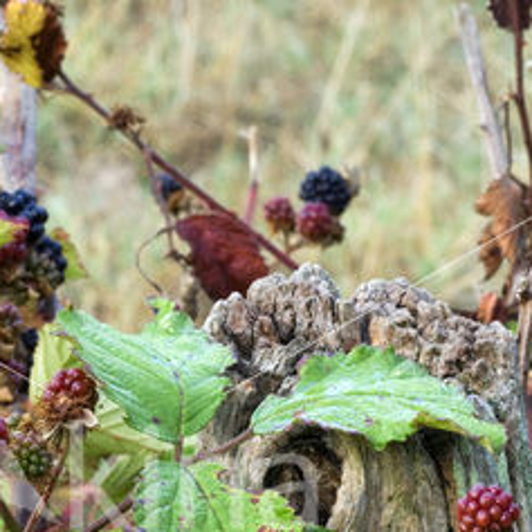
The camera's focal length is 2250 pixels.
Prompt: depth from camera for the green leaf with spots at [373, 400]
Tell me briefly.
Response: That's 0.44m.

